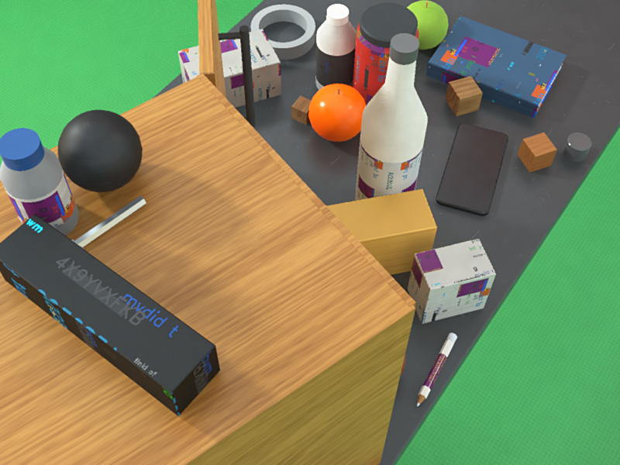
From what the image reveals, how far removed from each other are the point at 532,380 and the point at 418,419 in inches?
39.21

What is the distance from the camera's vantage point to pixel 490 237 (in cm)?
108.6

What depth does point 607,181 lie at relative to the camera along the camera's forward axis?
2182mm

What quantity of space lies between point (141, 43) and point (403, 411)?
71.65 inches

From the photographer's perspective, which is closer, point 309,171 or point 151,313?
point 151,313

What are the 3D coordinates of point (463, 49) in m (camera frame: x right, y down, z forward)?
(0.234, -0.279, 1.251)

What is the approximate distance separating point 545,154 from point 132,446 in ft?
2.502

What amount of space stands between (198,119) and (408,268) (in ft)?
1.356

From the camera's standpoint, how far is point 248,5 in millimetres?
2572

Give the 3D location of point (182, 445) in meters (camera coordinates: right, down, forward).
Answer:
(-0.087, 0.145, 0.561)

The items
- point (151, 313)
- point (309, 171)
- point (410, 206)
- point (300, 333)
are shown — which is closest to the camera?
point (151, 313)

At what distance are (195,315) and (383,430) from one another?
28.9 centimetres

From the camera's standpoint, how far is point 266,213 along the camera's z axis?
2.210ft

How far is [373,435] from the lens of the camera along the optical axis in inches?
31.93

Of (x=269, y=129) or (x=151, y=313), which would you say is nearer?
(x=151, y=313)

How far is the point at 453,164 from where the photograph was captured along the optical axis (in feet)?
3.758

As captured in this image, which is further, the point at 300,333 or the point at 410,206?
the point at 410,206

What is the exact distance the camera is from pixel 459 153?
3.798 feet

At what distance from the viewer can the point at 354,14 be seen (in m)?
1.334

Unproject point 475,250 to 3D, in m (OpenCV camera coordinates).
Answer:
(0.196, 0.022, 0.974)

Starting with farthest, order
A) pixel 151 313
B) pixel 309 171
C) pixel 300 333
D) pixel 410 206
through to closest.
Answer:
pixel 309 171, pixel 410 206, pixel 300 333, pixel 151 313

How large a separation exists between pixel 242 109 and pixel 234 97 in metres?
0.025

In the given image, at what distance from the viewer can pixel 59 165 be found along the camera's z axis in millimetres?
617
